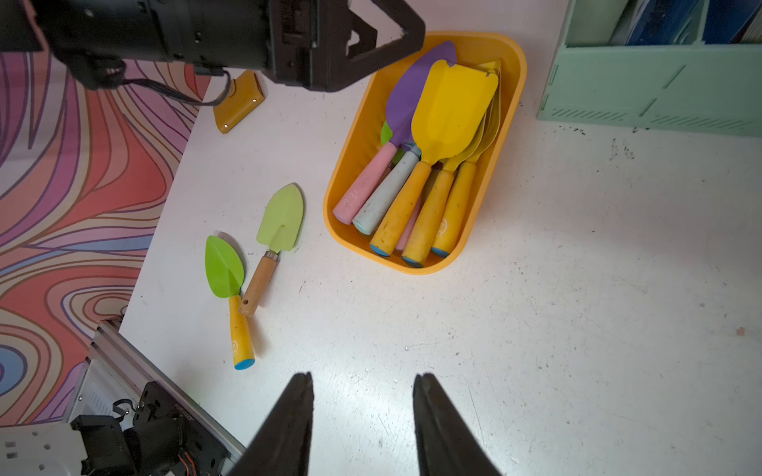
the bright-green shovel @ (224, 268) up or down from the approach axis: down
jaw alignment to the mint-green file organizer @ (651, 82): right by 9.2 in / up by 3.8 in
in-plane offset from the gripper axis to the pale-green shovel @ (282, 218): left by 5.4 in / down by 2.9 in
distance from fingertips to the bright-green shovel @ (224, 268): 16.3 in
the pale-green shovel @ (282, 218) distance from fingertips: 13.9 in
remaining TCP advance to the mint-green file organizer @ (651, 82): 7.5 in
